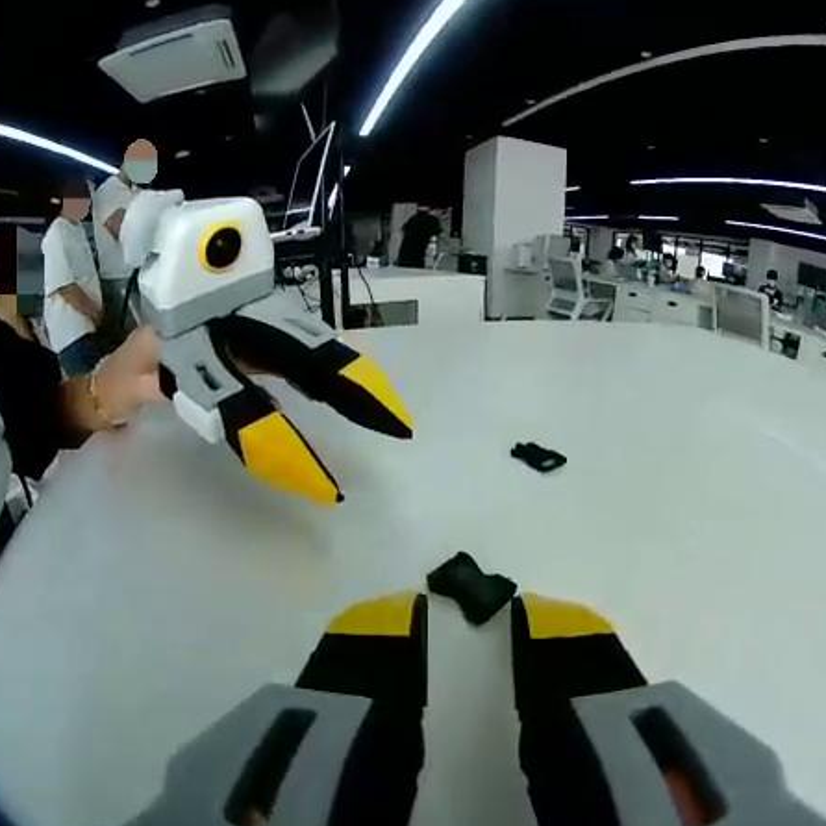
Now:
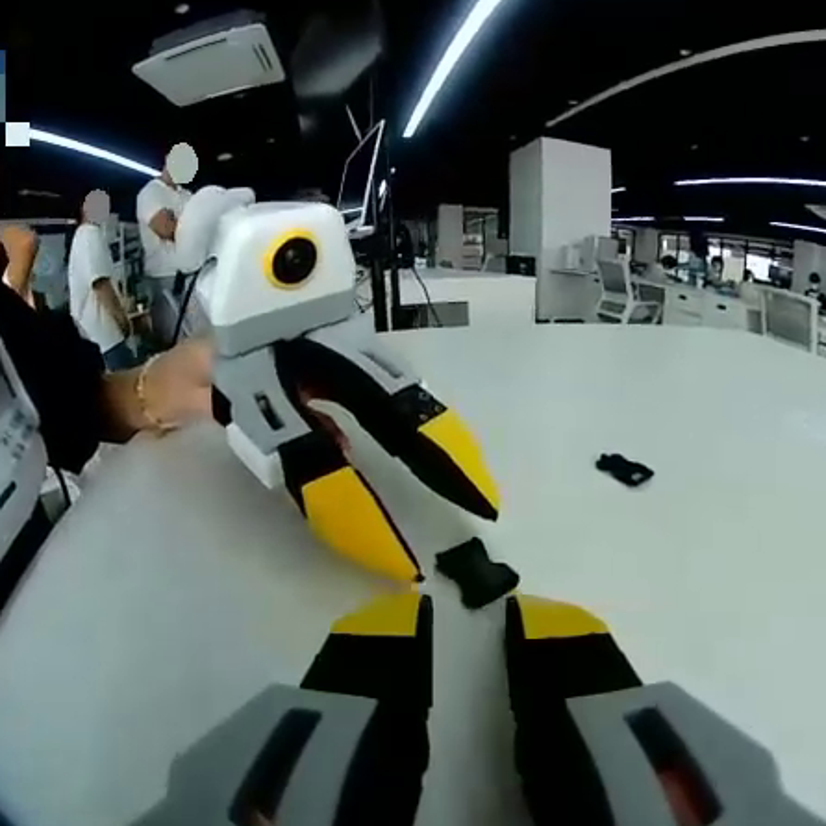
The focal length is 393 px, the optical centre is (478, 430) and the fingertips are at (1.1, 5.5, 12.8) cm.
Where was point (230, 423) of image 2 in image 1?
[176, 392]
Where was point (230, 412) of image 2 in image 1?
[176, 382]
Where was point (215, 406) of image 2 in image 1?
[162, 383]
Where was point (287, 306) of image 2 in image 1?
[219, 287]
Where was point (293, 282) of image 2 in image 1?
[223, 266]
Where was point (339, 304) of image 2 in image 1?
[263, 282]
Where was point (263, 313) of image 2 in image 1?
[199, 296]
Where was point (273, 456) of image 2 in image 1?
[213, 413]
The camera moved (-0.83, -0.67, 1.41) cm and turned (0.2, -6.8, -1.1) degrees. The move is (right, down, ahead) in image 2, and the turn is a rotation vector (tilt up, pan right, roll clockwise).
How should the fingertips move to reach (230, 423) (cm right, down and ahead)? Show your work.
In image 1: (176, 392)
Lens distortion: too large to triangulate
Depth by eye ≈ 15.3 cm
Right of the camera ≈ -11.3 cm
Down from the camera ≈ -0.3 cm
Offset = (right, down, depth) - fingertips = (-11.3, -0.3, 15.3) - (1.1, 5.5, 12.8) = (-12.4, -5.8, 2.5) cm
Between the fingers? no
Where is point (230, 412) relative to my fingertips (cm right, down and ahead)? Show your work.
In image 1: (176, 382)
Lens distortion: too large to triangulate
Depth by eye ≈ 15.1 cm
Right of the camera ≈ -11.1 cm
Down from the camera ≈ -0.8 cm
Offset = (right, down, depth) - fingertips = (-11.1, -0.8, 15.1) - (1.1, 5.5, 12.8) = (-12.2, -6.3, 2.3) cm
Between the fingers? no
